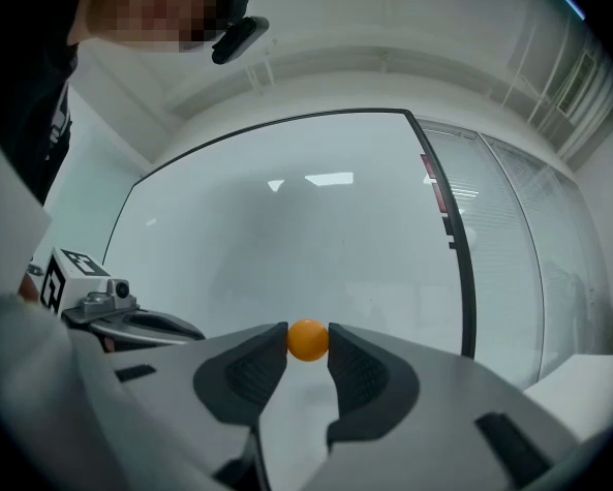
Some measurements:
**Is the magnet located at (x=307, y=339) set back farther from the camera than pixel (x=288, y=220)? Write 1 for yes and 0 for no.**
0

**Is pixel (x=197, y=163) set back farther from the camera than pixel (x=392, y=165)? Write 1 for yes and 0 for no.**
1

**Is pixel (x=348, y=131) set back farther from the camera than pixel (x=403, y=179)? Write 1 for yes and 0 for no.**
1

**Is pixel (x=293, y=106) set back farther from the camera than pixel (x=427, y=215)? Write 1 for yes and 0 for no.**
1

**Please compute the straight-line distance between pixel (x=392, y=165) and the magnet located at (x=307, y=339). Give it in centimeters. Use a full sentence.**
The 3D distance between pixel (x=392, y=165) and the magnet located at (x=307, y=339) comes to 26.4cm.

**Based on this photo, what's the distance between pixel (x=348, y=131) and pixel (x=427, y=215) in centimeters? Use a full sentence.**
The straight-line distance between pixel (x=348, y=131) and pixel (x=427, y=215) is 21.9cm.

